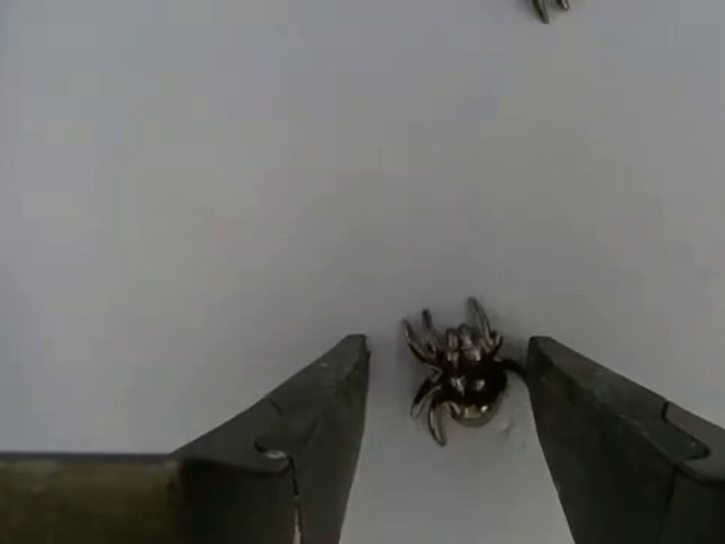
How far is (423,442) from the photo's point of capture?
107 millimetres

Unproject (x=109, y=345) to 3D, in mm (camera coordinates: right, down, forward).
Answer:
(-56, 16, 111)

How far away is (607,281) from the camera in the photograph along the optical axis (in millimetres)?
105

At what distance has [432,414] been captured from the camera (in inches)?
4.22

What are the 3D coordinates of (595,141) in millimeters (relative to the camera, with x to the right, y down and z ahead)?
(51, -29, 105)

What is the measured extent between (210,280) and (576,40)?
96 millimetres

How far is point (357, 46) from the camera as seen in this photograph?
10.8 cm

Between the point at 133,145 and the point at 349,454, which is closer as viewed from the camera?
the point at 349,454

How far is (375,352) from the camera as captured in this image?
0.11 m

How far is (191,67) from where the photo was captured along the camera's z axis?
0.359 ft

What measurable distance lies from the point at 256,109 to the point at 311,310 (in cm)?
4.6

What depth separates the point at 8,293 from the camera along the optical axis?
112mm

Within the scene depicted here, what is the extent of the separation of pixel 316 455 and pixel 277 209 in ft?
0.19

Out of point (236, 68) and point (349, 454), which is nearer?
point (349, 454)

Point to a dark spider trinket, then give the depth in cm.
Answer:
[458, 380], 10.6 cm

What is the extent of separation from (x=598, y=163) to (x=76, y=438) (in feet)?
0.43

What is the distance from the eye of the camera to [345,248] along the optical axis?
0.11m
